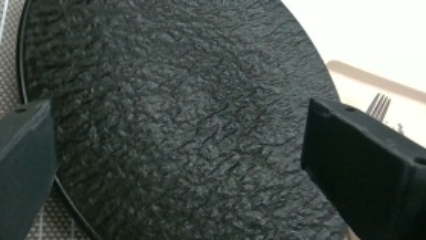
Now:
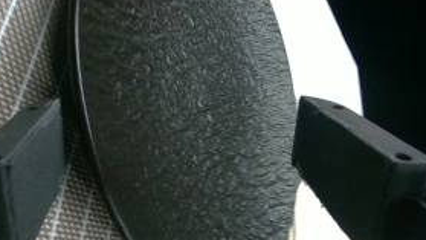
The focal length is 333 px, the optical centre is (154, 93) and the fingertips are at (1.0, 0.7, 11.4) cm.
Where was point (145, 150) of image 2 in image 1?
[139, 176]
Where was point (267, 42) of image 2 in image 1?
[271, 20]
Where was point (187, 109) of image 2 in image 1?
[185, 122]
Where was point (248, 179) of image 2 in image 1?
[284, 167]
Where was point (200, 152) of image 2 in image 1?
[214, 157]
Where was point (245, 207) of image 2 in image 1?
[286, 196]
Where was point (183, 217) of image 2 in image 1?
[201, 227]
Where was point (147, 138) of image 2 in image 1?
[140, 164]
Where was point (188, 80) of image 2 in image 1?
[181, 94]
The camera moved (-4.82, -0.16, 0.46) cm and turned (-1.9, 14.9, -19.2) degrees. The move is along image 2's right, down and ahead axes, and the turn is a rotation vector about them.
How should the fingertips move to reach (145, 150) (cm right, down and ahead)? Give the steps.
Same point in image 1: (139, 176)
Lens distortion: small
Without the rotation = (139, 176) rotated by (1.9, -14.9, 19.2) degrees = (25, 144)
Disparity in x = 25 - 145 = -120 px
Pixels from centre = 25 - 154 = -129 px
Depth = (focal length * move right - pixels from centre * move ahead) / disparity = (333 * (-4.82) - (-129) * 0.46) / (-120) = (-1605.06 - (-59.34)) / (-120) = -1545.72 / (-120) = 12.9 cm
Right of the camera = (x - centre x) * depth / focal length = (145 - 154) * 12.9 / 333 = -0.3 cm
Down from the camera = (y - centre y) * depth / focal length = (150 - 93) * 12.9 / 333 = 2.2 cm
Offset = (right, down, depth) - fingertips = (-0.3, 2.2, 12.9) - (1.0, 0.7, 11.4) = (-1.3, 1.5, 1.5) cm
Would closing now pinch that exact spot? no
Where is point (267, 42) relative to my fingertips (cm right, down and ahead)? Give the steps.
Same point in image 1: (271, 20)
Lens distortion: small
Without the rotation = (271, 20) rotated by (1.9, -14.9, 19.2) degrees = (200, 40)
Disparity in x = 200 - 267 = -67 px
Pixels from centre = 200 - 154 = 46 px
Depth = (focal length * move right - pixels from centre * move ahead) / disparity = (333 * (-4.82) - 46 * 0.46) / (-67) = (-1605.06 - 21.16) / (-67) = -1626.22 / (-67) = 24.3 cm
Right of the camera = (x - centre x) * depth / focal length = (267 - 154) * 24.3 / 333 = 8.2 cm
Down from the camera = (y - centre y) * depth / focal length = (42 - 93) * 24.3 / 333 = -3.7 cm
Offset = (right, down, depth) - fingertips = (8.2, -3.7, 24.3) - (1.0, 0.7, 11.4) = (7.2, -4.4, 12.9) cm
Would closing now pinch that exact spot? no
